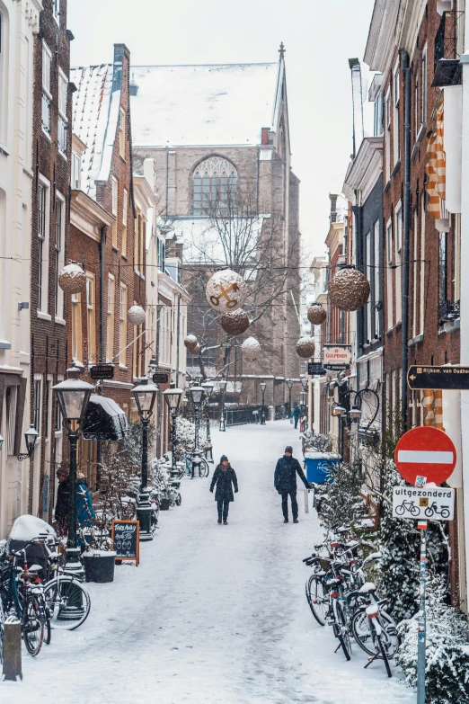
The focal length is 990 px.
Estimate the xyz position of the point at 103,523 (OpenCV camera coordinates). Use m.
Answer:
(-2.21, 2.90, 16.66)

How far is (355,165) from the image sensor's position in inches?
1010

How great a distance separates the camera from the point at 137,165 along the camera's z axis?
228 feet

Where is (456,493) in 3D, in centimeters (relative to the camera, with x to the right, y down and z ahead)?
(243, 154, 1077)

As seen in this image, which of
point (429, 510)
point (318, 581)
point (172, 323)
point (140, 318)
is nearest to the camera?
point (429, 510)

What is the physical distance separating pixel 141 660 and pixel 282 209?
6692 cm

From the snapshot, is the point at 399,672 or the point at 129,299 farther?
the point at 129,299

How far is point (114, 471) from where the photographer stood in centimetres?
2095

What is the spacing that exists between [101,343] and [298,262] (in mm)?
35004

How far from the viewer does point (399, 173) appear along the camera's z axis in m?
18.9

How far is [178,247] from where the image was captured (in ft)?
160

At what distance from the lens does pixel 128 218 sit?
30.1m

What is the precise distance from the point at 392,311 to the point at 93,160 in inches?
415

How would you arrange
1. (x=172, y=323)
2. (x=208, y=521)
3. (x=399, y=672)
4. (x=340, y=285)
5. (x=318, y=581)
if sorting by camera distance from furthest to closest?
(x=172, y=323)
(x=208, y=521)
(x=340, y=285)
(x=318, y=581)
(x=399, y=672)

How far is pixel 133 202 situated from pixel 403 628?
2247 centimetres

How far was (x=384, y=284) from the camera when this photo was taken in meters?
21.1

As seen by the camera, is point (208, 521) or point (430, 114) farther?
point (208, 521)

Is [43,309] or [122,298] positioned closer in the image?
[43,309]

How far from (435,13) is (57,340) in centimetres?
1025

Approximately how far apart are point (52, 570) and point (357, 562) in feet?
13.1

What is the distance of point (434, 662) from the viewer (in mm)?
8781

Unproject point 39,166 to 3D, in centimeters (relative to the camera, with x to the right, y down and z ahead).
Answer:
(-361, -342, 1822)

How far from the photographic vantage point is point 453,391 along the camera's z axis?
34.5 feet
